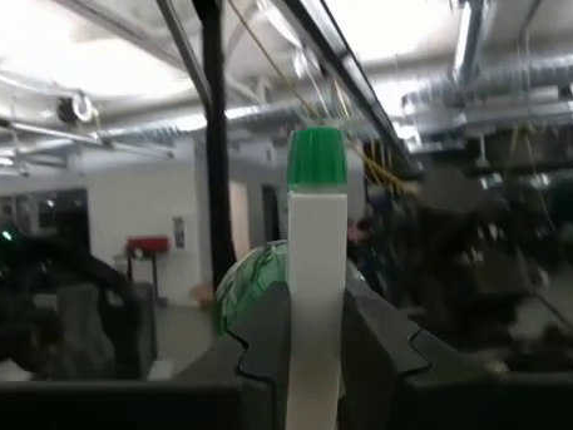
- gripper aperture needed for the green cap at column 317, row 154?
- 13 mm.
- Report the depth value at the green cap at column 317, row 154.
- 96 mm.
